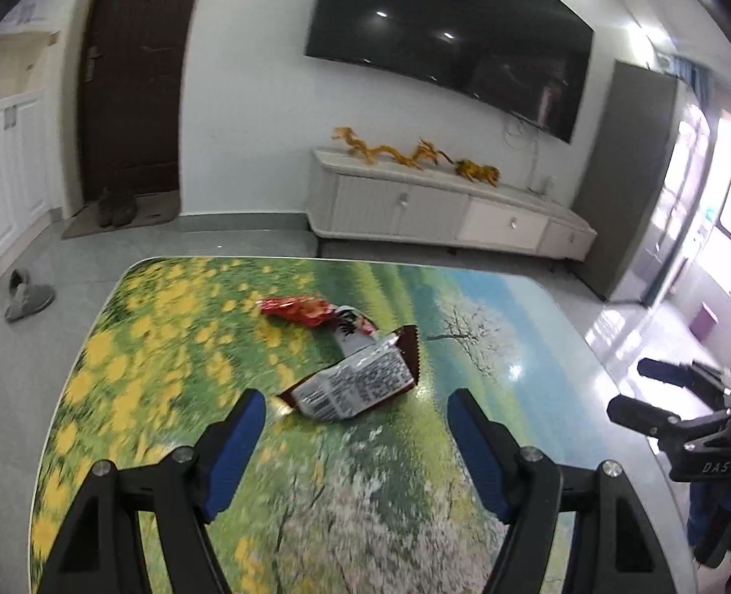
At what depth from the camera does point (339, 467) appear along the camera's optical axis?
173 mm

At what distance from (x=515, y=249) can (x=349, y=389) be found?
1.600 m

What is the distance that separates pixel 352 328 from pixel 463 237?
4.111ft

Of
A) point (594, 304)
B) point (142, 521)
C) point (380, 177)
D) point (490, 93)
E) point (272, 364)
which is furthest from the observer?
point (594, 304)

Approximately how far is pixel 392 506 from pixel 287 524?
0.065 metres

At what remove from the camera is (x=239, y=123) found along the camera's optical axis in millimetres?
1050

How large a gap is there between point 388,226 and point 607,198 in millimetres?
1630

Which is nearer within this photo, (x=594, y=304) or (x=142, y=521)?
(x=142, y=521)

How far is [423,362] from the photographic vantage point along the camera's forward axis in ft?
0.858

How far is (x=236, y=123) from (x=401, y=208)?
0.781 metres

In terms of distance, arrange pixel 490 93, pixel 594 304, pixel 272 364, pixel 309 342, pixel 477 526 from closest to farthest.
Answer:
pixel 477 526 → pixel 272 364 → pixel 309 342 → pixel 490 93 → pixel 594 304

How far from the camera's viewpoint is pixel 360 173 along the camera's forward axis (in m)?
1.041

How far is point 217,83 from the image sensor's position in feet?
2.980

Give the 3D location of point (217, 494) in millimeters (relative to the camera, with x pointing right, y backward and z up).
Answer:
(-38, -60, -51)

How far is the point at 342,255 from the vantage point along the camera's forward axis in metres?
1.310

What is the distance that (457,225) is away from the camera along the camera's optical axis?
131.3cm

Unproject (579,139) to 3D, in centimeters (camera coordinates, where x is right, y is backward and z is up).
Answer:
(143.9, -148.6, 107.4)

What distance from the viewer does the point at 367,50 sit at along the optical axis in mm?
931

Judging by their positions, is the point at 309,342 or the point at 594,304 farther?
the point at 594,304

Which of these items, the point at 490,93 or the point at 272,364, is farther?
the point at 490,93

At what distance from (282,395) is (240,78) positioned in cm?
128.6

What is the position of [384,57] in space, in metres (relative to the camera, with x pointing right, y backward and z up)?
(0.083, -0.966, 0.978)

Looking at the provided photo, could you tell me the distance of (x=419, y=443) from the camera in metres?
0.197
